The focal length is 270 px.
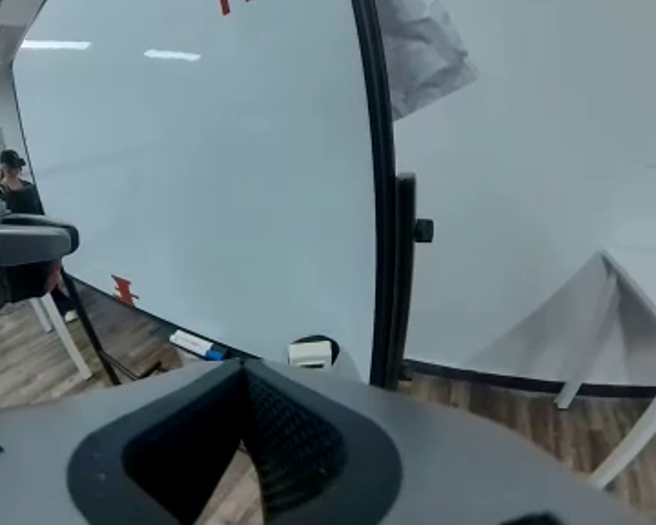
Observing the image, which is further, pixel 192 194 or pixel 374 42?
pixel 192 194

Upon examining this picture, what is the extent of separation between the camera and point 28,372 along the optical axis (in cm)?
114.4

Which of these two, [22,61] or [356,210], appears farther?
[22,61]

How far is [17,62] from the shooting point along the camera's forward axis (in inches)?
15.64

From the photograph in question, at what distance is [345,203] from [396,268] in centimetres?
9.0

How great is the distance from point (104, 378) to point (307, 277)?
5.710ft

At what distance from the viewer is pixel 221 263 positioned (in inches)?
16.33

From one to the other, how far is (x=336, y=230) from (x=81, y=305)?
1224mm

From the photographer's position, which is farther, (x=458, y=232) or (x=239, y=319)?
(x=458, y=232)

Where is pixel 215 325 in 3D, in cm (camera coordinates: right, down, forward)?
(-20.7, 12.5, 49.0)

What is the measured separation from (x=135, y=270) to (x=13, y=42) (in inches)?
176.64

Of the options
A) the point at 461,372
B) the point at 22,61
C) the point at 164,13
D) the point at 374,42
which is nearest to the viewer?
the point at 374,42

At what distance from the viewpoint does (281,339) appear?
0.438m

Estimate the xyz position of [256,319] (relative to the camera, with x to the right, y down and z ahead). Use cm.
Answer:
(-11.4, 9.6, 44.1)

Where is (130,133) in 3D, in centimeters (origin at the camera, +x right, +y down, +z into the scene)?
(-33.8, -22.8, 36.5)

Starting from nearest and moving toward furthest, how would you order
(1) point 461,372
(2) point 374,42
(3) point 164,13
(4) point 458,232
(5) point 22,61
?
(2) point 374,42 → (3) point 164,13 → (5) point 22,61 → (4) point 458,232 → (1) point 461,372

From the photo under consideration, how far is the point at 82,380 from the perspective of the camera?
122.3cm

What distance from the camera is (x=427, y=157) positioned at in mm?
1022

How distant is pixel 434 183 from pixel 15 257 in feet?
3.866

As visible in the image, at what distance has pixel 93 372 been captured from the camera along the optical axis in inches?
50.65

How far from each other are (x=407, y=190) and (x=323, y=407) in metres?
0.234

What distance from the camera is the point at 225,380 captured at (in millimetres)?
91

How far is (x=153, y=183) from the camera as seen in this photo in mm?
394
